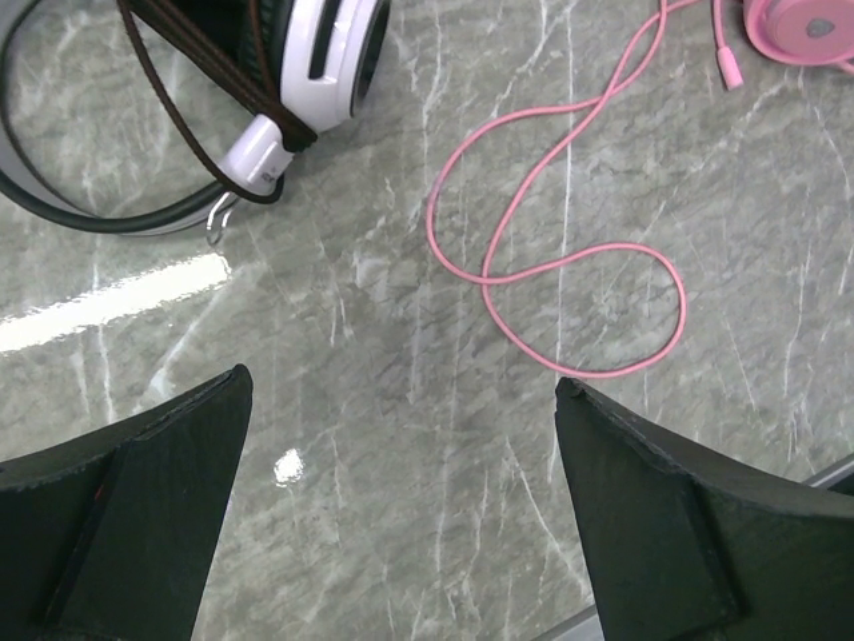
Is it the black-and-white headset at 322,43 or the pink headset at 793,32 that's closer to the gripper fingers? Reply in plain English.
The black-and-white headset.
